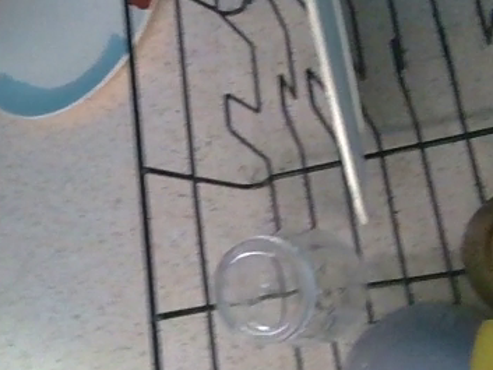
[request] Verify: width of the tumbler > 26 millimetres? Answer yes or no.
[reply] Yes
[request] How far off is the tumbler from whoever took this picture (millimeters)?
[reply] 280
